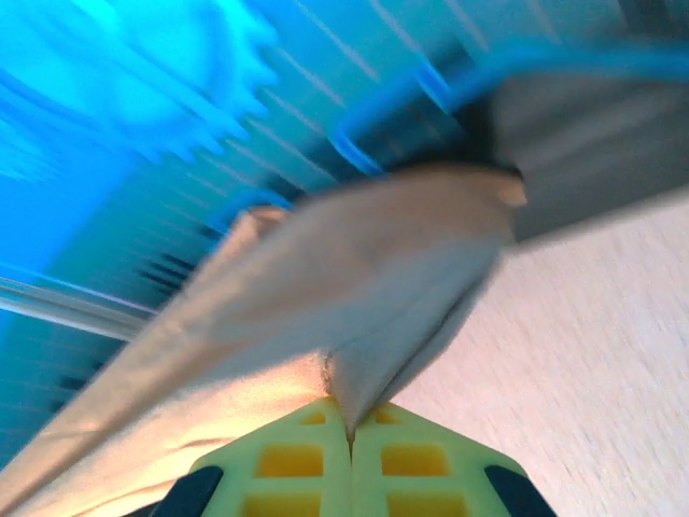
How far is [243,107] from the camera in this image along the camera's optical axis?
0.362 metres

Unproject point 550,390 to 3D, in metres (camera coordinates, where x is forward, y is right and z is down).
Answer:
(0.437, 0.214, 0.133)

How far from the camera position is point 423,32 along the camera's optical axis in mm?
292

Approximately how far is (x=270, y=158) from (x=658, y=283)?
396 mm

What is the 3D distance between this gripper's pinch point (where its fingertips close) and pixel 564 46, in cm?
31.1

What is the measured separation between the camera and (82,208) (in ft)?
1.693

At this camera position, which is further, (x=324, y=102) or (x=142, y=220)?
(x=142, y=220)

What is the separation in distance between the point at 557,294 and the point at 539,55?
27.0 cm

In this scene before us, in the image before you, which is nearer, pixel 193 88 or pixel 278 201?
pixel 193 88

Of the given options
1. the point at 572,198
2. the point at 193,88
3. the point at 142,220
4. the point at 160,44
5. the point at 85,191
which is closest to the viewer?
the point at 160,44

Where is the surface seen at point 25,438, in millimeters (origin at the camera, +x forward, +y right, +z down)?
(698, -537, 295)

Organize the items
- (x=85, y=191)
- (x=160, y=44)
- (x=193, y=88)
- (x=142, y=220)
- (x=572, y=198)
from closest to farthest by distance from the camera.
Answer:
(x=160, y=44)
(x=193, y=88)
(x=572, y=198)
(x=85, y=191)
(x=142, y=220)

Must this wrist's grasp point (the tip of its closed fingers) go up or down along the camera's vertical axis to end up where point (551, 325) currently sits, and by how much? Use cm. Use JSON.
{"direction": "down", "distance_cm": 3.5}

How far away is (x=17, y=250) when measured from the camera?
0.626 m

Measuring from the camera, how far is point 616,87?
31.6 cm

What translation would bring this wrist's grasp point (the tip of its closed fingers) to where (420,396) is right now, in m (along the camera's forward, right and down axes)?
(0.457, 0.096, 0.140)

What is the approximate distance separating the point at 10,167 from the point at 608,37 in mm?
574

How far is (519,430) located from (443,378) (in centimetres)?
11.4

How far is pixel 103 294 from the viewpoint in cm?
75.5

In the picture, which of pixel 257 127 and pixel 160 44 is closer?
pixel 160 44

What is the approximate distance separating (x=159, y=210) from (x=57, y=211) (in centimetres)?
14.0

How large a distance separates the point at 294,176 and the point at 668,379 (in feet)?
1.300

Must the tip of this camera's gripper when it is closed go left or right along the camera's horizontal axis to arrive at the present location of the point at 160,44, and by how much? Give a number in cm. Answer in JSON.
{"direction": "left", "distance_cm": 14.1}

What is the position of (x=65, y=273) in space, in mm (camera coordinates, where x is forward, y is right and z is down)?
(688, -463, 17)

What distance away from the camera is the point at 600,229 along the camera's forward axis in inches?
18.19

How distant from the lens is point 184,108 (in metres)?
0.368

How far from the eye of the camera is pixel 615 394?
0.395 metres
